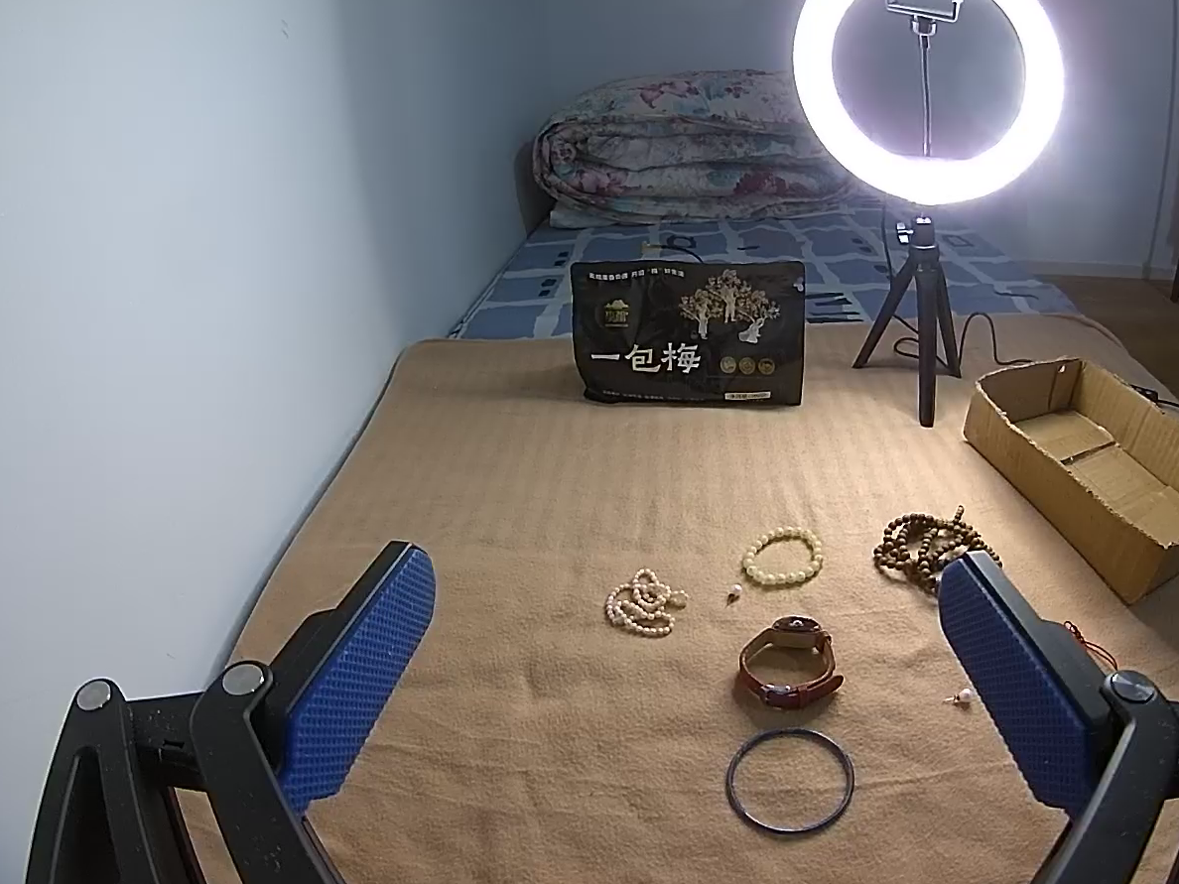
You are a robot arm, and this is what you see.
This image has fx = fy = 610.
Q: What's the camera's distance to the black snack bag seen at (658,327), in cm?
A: The camera sees the black snack bag seen at (658,327) at a depth of 62 cm.
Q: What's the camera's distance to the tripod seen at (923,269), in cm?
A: The camera sees the tripod seen at (923,269) at a depth of 58 cm.
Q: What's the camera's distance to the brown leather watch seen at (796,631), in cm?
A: The camera sees the brown leather watch seen at (796,631) at a depth of 36 cm.
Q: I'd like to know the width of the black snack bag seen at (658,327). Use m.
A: Side to side, the width of the black snack bag seen at (658,327) is about 0.14 m.
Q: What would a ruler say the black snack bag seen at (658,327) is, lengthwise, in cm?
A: In real life, the black snack bag seen at (658,327) is about 23 cm long.
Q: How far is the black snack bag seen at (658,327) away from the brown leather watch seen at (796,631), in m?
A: The distance from the black snack bag seen at (658,327) to the brown leather watch seen at (796,631) is 0.35 m.
